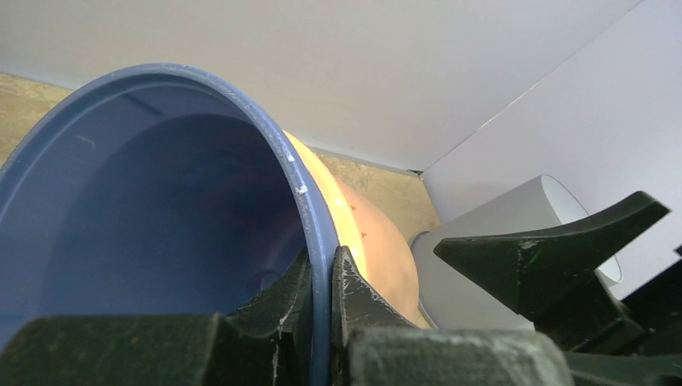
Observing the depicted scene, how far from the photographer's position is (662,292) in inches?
6.84

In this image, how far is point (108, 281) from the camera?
7.61 inches

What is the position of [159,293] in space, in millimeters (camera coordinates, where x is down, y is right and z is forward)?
(59, -112, 207)

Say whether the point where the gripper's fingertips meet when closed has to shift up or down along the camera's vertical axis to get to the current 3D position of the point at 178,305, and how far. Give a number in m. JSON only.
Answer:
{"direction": "down", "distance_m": 0.044}

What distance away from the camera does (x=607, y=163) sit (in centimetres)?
63.1

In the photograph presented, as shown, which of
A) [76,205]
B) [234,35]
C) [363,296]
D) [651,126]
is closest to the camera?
[363,296]

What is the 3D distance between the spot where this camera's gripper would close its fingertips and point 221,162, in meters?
0.097

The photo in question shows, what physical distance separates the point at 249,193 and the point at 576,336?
8.05 inches

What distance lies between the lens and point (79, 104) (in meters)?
0.165

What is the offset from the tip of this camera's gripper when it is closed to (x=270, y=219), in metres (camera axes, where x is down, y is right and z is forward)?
(-0.009, -0.042, 0.079)

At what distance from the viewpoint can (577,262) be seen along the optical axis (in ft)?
0.664

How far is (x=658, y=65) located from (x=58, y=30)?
2.930 ft

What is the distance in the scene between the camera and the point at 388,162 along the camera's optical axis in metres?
0.829

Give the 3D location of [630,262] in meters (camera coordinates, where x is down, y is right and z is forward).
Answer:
(0.113, 0.488, 0.587)

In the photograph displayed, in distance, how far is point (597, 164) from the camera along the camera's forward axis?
642 millimetres

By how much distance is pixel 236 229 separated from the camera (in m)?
0.228

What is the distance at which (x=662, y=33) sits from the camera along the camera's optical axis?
593 mm

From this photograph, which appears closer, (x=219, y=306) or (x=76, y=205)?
(x=76, y=205)

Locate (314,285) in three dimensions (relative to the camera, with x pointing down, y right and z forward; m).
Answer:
(0.028, -0.010, 0.110)

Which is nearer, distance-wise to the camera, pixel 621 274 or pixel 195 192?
pixel 195 192

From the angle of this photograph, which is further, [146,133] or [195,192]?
[195,192]

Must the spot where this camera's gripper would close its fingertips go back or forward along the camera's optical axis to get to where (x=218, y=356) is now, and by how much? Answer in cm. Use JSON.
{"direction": "back", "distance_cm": 11.3}

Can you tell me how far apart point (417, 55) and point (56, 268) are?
22.24 inches

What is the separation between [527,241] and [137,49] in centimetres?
49.0

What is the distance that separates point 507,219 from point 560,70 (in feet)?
1.281

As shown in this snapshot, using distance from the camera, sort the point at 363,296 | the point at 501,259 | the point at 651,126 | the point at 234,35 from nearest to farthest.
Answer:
the point at 363,296, the point at 501,259, the point at 234,35, the point at 651,126

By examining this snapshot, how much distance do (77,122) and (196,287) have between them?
0.371 feet
